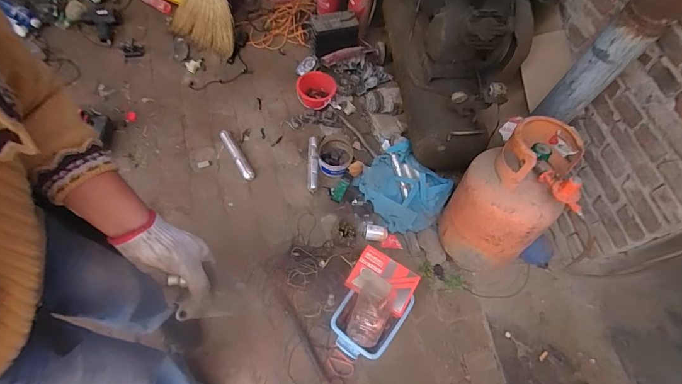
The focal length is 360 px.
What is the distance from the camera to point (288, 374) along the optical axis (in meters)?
1.20

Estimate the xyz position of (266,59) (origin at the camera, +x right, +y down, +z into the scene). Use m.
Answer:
(-0.367, -0.654, 1.752)

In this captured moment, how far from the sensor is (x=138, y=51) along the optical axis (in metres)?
1.69

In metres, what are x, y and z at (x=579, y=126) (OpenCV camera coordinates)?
(0.879, -0.242, 1.309)

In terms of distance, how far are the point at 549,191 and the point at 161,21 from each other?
1.86m

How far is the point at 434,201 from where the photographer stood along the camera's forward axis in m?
1.49

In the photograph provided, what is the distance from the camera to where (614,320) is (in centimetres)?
127.7

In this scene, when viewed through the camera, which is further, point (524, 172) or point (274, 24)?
point (274, 24)

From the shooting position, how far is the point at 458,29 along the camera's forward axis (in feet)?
4.00

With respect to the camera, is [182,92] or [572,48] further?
[182,92]

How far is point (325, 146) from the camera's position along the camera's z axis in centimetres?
158.6

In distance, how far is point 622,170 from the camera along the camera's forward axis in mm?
1164

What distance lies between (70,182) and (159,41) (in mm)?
1616

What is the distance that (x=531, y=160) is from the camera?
3.128 ft

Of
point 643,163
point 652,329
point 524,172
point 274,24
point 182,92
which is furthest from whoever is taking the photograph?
point 274,24

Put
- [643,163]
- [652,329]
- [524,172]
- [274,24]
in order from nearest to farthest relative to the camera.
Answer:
[524,172] → [643,163] → [652,329] → [274,24]

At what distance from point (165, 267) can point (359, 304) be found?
759 mm

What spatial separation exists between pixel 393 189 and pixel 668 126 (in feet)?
2.88

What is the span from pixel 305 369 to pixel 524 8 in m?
1.41

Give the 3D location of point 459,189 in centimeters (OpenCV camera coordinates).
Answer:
(39.6, -0.9, 118.8)

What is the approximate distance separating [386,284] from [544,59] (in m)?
1.07

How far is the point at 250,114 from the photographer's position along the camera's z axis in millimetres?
1629

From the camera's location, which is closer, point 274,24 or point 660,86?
point 660,86
